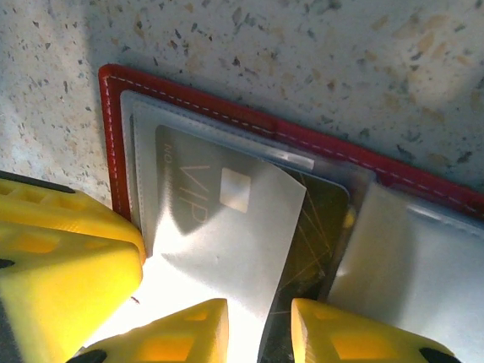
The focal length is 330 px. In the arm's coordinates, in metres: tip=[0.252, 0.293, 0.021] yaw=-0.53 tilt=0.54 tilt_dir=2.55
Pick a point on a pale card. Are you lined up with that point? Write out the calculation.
Pale card: pixel (212, 231)
Where the gripper would land: (274, 297)
Offset right in the picture ≈ -0.022 m
Offset up in the picture ≈ 0.016 m
Picture right, in the arm's axes = (cos(yaw), sin(yaw)) = (cos(-0.53), sin(-0.53)) = (0.863, -0.506)
Picture up, in the arm's axes = (-sin(yaw), cos(yaw)) = (0.506, 0.863)
Move = offset right · picture right + offset up · picture up = -0.022 · (0.863, -0.506) + 0.016 · (0.506, 0.863) = (-0.011, 0.025) m
Target = tip + move = (0.252, 0.293) + (-0.011, 0.025) = (0.241, 0.318) m
Distance to move = √((-0.011)² + 0.025²) = 0.027 m
Lined up (within 0.02 m)? 0.027 ≥ 0.02, so no
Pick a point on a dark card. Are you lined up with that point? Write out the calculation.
Dark card: pixel (309, 257)
Where the gripper would land: (274, 297)
Offset right in the picture ≈ 0.010 m
Offset up in the picture ≈ 0.019 m
Picture right, in the arm's axes = (cos(yaw), sin(yaw)) = (cos(-0.53), sin(-0.53)) = (0.863, -0.506)
Picture up, in the arm's axes = (-sin(yaw), cos(yaw)) = (0.506, 0.863)
Move = offset right · picture right + offset up · picture up = 0.010 · (0.863, -0.506) + 0.019 · (0.506, 0.863) = (0.018, 0.011) m
Target = tip + move = (0.252, 0.293) + (0.018, 0.011) = (0.270, 0.304) m
Distance to move = √(0.018² + 0.011²) = 0.021 m
Lined up (within 0.02 m)? 0.021 ≥ 0.02, so no
